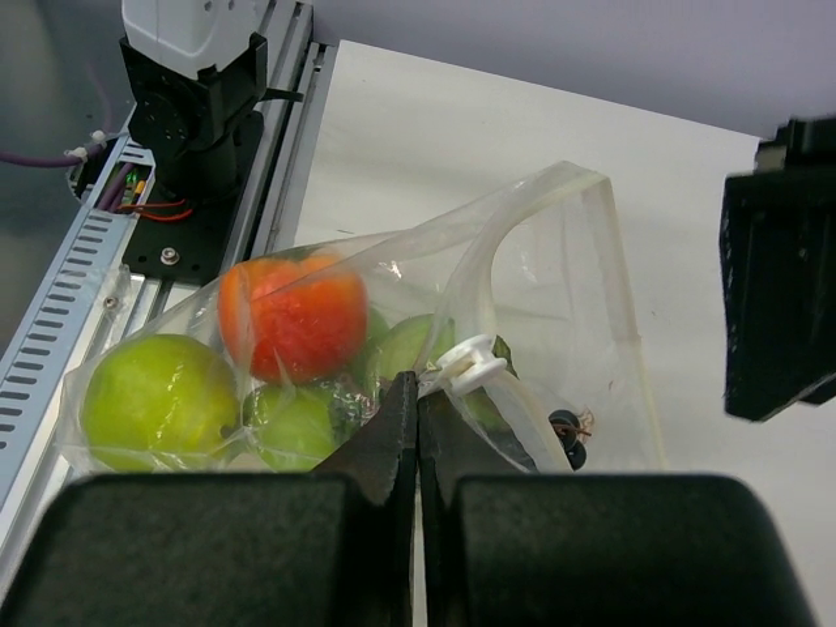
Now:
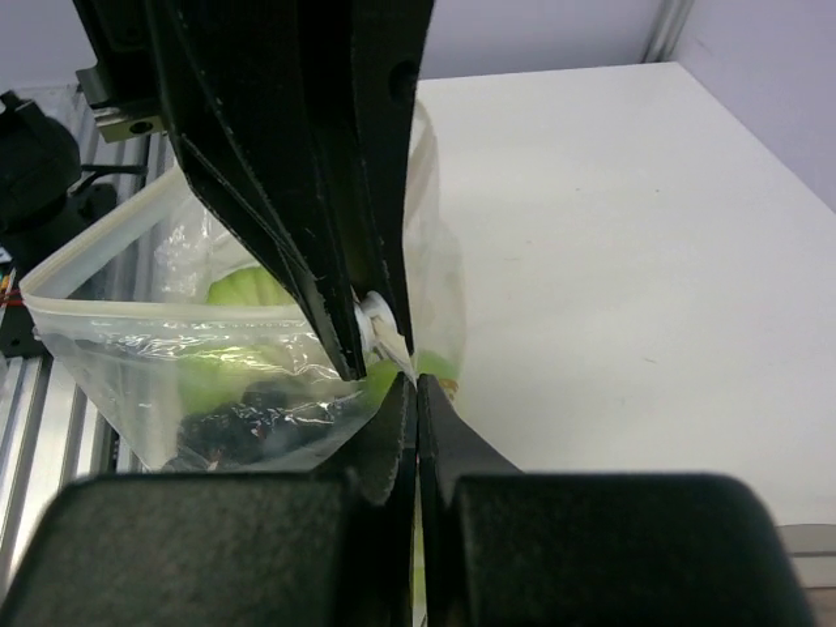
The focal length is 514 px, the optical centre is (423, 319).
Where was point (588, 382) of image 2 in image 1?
hidden
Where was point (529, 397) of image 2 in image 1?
hidden
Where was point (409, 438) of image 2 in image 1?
on the gripper
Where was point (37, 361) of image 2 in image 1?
[156, 282]
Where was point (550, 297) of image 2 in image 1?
[661, 379]
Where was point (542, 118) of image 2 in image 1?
[697, 178]
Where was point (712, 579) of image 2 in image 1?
on the gripper
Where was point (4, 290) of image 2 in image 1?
[136, 198]
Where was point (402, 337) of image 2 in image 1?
moved
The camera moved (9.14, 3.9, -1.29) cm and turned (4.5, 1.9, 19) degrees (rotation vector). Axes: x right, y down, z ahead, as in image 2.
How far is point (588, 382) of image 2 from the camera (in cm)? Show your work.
Match in image 1: hidden, so can't triangulate
Depth by eye ≈ 41.6 cm
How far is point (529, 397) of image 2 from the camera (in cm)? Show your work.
Match in image 1: hidden, so can't triangulate
Depth by eye ≈ 40.5 cm
